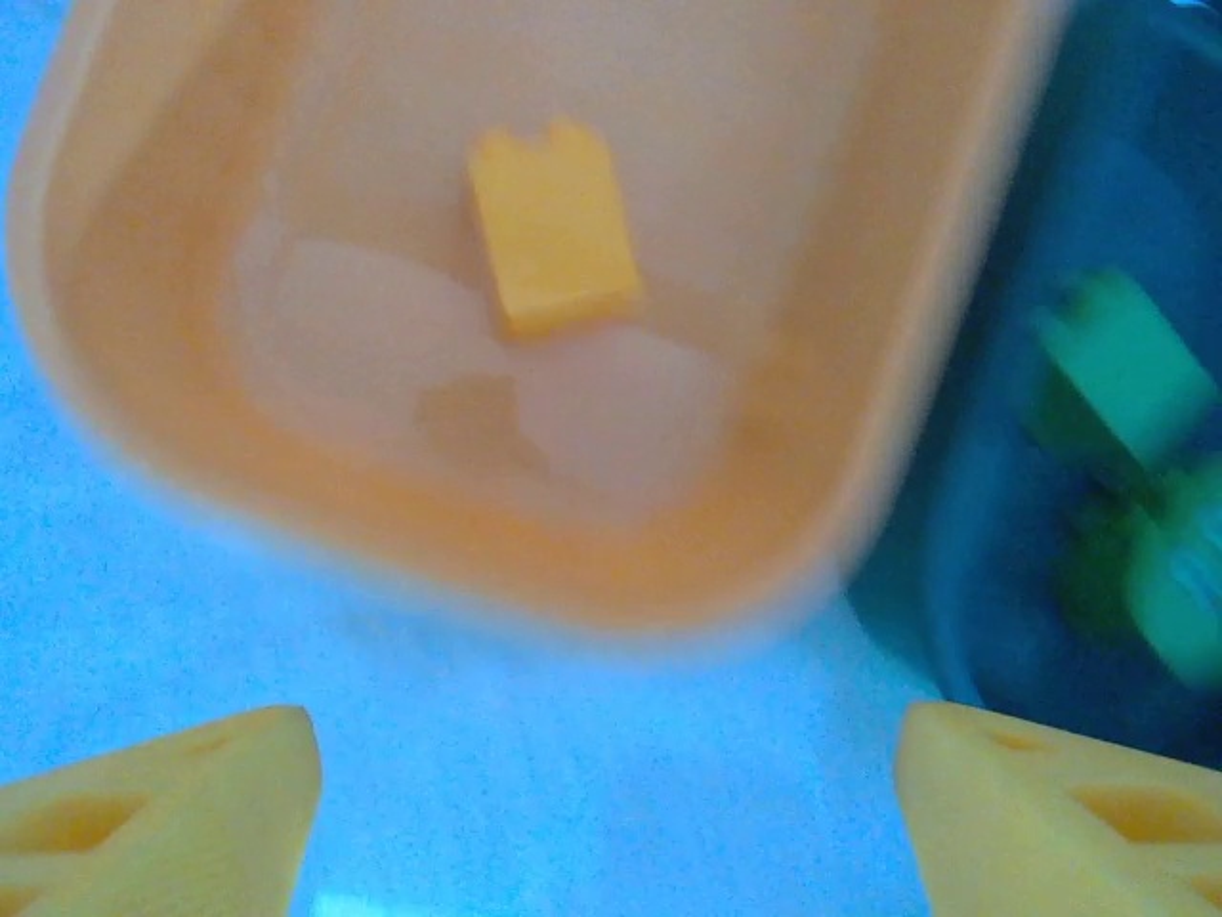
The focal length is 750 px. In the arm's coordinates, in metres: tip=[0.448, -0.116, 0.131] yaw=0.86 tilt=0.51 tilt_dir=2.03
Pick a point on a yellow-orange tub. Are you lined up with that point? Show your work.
Yellow-orange tub: pixel (384, 554)
Spot straight below the gripper: (513, 596)
Error right in the image ≈ -0.031 m
Error up in the image ≈ 0.015 m
Image right, in the arm's axes = (cos(yaw), sin(yaw)) = (cos(0.86), sin(0.86)) = (0.652, 0.758)
Image up, in the arm's axes = (-sin(yaw), cos(yaw)) = (-0.758, 0.652)
Move = error right × image right + error up × image up = -0.031 × (0.652, 0.758) + 0.015 × (-0.758, 0.652) = (-0.032, -0.014) m
New position = tip + move = (0.448, -0.116) + (-0.032, -0.014) = (0.416, -0.130) m
Length of the move = √((-0.032)² + (-0.014)²) = 0.035 m
Lined up (within 0.02 m)? 0.035 ≥ 0.02, so no
